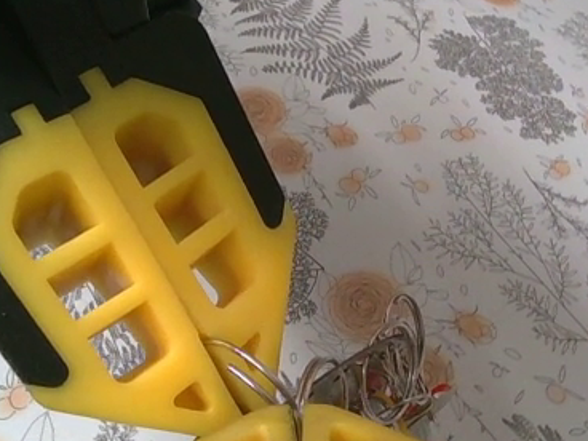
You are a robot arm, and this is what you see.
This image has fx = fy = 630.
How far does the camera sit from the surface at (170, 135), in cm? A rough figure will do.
10 cm or so.

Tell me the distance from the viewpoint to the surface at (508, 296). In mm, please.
Looks like 328 mm.

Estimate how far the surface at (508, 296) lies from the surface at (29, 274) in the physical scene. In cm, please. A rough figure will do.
Close to 28 cm.

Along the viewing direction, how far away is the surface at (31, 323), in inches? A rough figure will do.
Around 4 in.

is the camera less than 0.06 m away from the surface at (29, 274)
no

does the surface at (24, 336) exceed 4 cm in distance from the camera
yes

